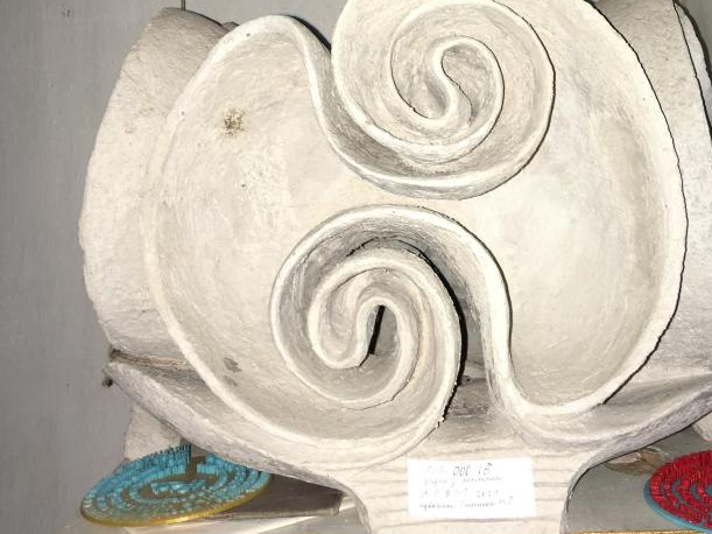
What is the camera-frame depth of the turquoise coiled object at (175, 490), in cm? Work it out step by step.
Opposite edges: (81, 502), (270, 474)
Physical size across the line of sight ≈ 13.3 cm
Size in pixels = sqrt((270 - 81)^2 + (502 - 474)^2) = 191 px
Focal length ≈ 910 px
Distance = focal length * physical size / size in pixels = 910 * 13.3 / 191 = 63.4 cm
